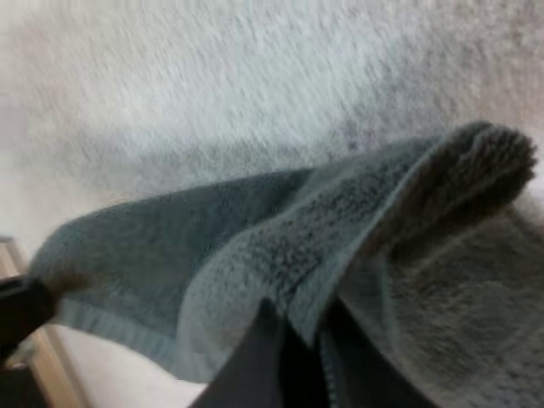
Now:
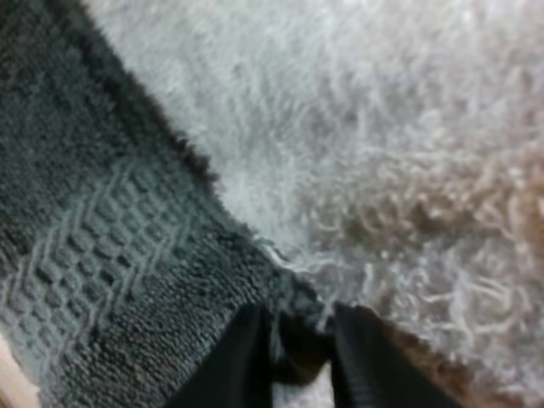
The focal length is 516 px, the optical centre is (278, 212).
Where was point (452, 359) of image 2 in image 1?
out of view
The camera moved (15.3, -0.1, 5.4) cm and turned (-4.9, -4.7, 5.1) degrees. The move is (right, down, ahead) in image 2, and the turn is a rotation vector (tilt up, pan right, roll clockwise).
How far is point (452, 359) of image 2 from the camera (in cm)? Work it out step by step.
Same point in image 1: out of view, so can't triangulate
Estimated depth: about 9.8 cm
